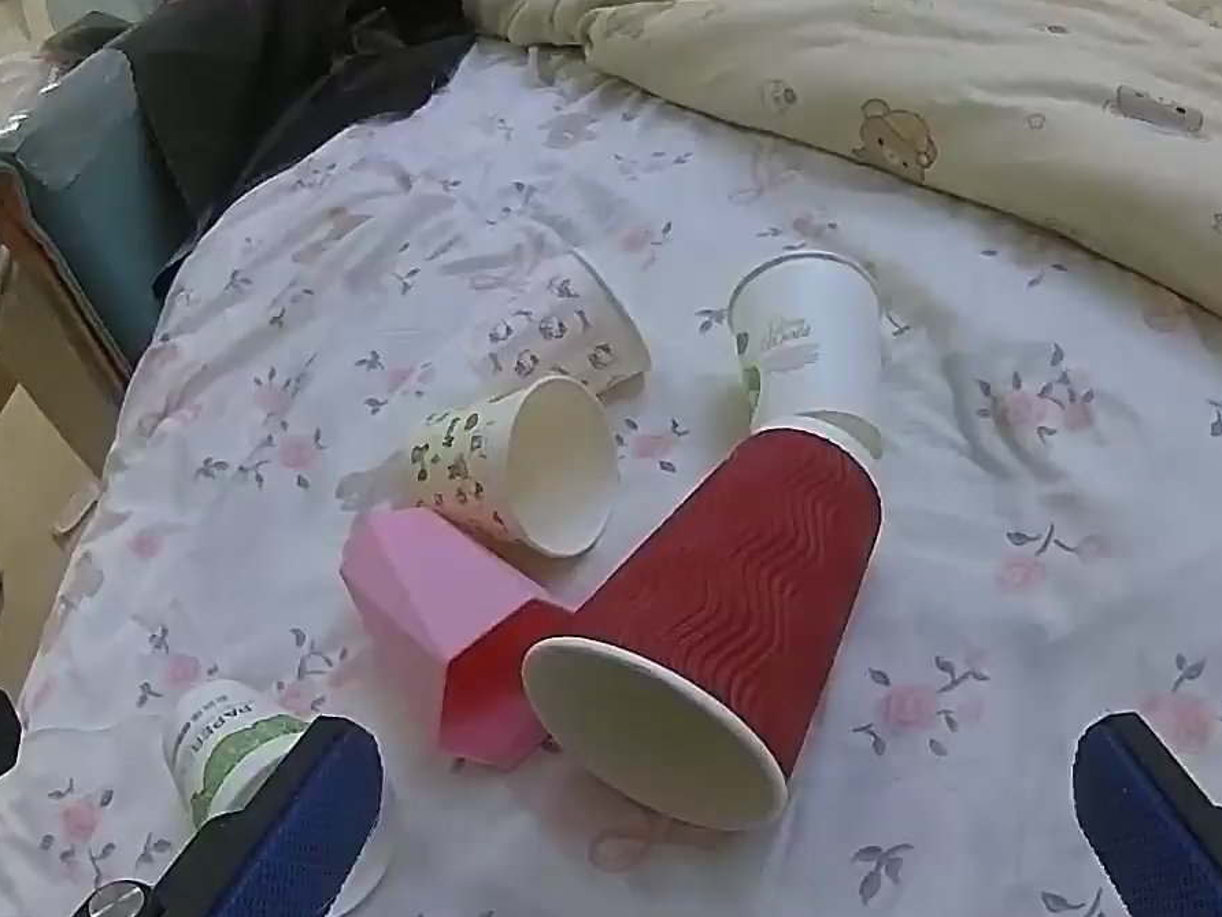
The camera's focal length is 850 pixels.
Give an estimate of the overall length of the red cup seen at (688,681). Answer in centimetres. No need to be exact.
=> Somewhere around 13 centimetres.
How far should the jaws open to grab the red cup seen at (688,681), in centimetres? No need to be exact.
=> Something like 7 centimetres.
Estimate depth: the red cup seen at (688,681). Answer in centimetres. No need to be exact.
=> The camera is 21 centimetres from the red cup seen at (688,681).
